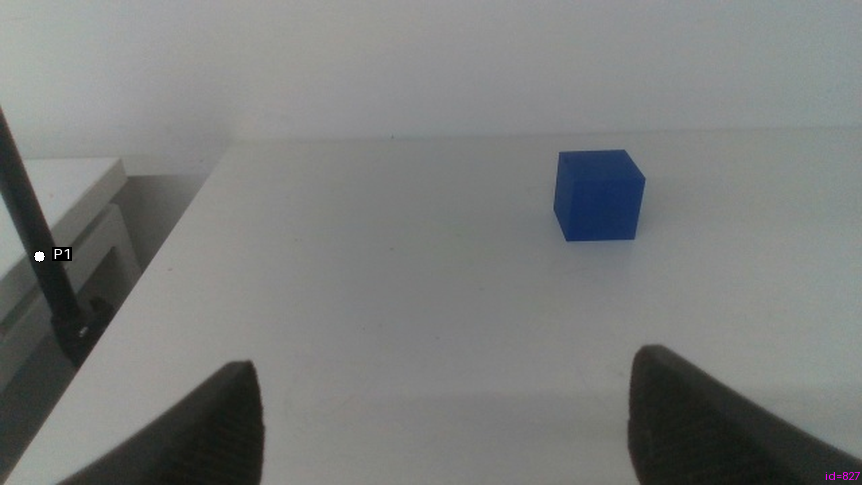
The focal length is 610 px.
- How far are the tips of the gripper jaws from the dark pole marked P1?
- 0.430 m
